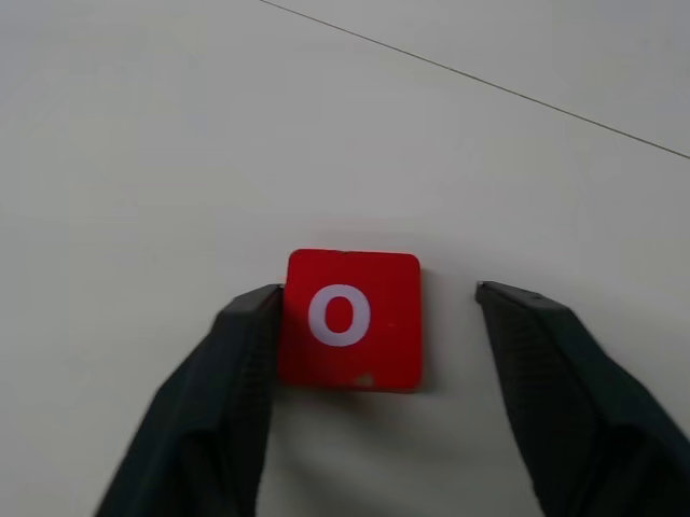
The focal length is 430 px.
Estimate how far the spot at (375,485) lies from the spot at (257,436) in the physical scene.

39 mm

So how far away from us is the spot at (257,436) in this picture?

74 mm

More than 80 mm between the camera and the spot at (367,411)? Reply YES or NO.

YES

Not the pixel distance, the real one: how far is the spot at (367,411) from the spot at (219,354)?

52 mm

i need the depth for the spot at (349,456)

101 mm

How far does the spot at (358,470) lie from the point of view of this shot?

100 mm

